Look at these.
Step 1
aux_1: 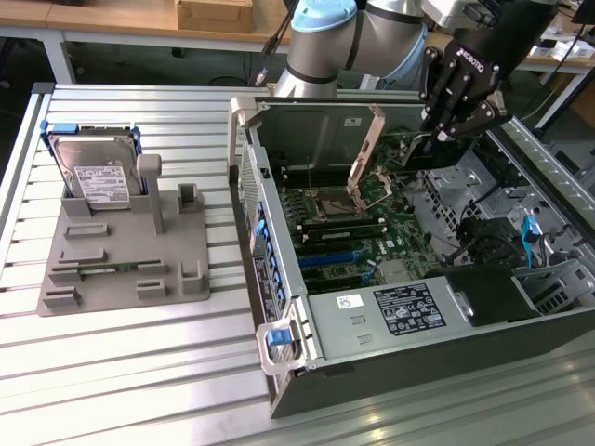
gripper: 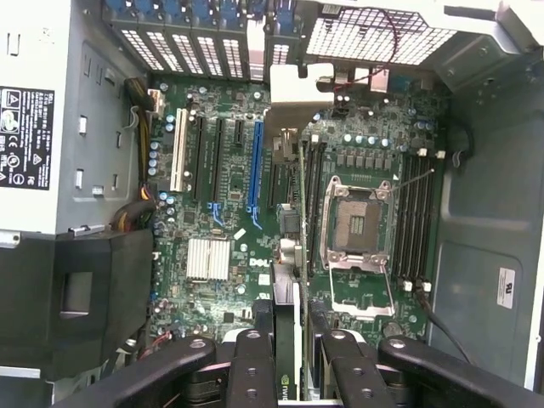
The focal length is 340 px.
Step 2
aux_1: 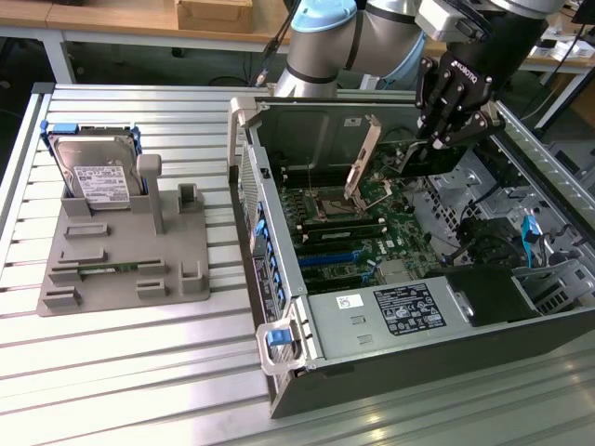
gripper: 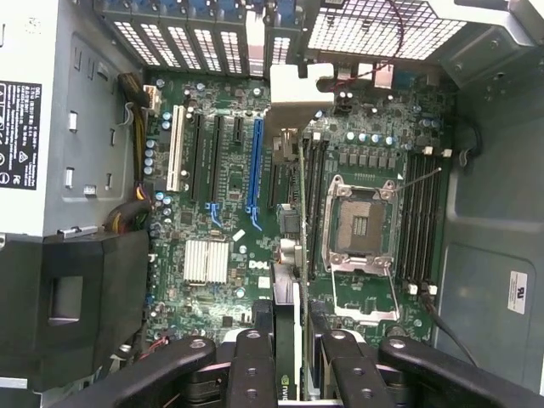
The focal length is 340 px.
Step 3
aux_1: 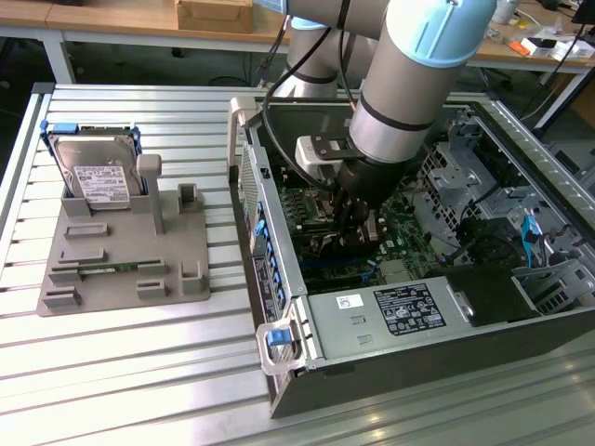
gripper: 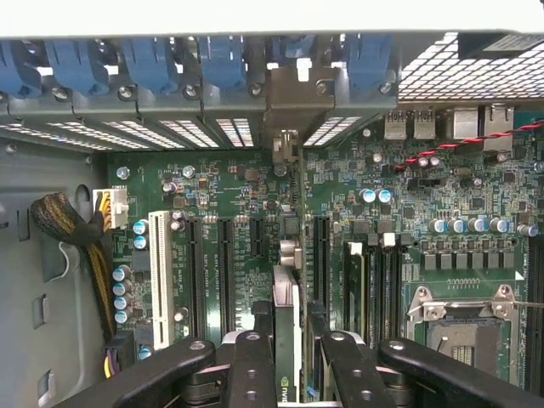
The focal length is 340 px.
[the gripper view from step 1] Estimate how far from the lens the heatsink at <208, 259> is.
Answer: approximately 35.8cm
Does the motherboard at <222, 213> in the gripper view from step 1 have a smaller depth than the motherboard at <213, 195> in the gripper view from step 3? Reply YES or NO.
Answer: NO
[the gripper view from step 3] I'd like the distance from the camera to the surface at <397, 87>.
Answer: approximately 10.7cm
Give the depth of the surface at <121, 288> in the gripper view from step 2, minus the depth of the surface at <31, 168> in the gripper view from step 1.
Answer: 5.3cm
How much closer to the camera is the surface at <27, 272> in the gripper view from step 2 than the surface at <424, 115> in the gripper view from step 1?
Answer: 16.3cm
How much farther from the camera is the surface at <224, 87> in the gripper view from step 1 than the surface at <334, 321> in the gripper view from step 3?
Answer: 14.0cm
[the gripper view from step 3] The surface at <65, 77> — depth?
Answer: approximately 9.3cm
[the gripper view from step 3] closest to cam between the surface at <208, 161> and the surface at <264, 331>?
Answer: the surface at <264, 331>
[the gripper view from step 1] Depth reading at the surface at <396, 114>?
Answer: approximately 36.5cm
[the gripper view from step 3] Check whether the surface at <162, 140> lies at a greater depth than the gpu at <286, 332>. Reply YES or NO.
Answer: YES
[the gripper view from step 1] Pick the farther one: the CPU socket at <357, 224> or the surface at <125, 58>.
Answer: the CPU socket at <357, 224>
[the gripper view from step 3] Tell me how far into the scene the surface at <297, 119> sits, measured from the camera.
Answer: approximately 12.2cm
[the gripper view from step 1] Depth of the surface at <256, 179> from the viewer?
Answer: approximately 35.8cm
